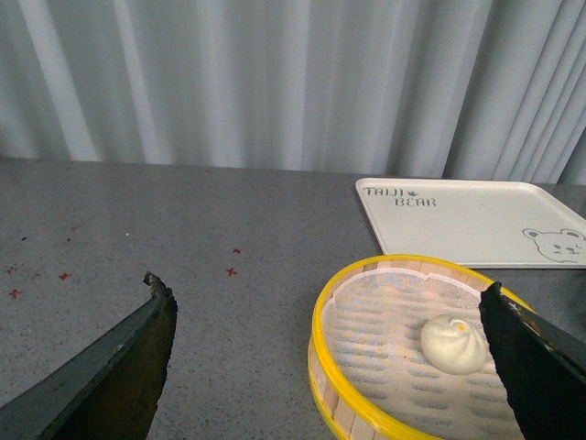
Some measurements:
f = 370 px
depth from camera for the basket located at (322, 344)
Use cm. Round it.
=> 29 centimeters
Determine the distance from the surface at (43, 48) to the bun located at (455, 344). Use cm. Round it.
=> 79 centimeters
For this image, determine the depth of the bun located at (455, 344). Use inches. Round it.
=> 13 inches
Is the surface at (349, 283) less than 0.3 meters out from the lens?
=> no
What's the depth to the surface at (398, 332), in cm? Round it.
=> 38 centimeters
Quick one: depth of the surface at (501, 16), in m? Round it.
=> 0.62 meters
